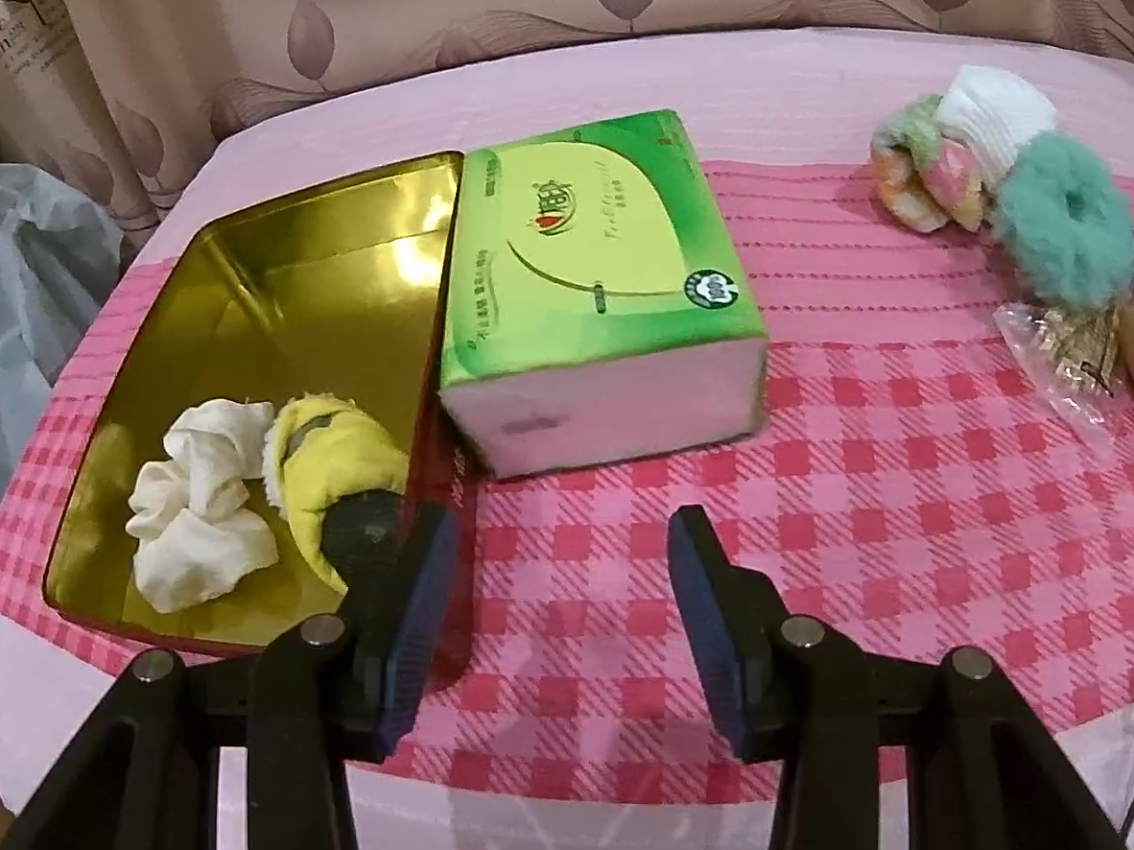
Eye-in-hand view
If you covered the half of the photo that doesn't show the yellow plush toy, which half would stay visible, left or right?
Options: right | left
left
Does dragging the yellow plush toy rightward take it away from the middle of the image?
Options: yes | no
no
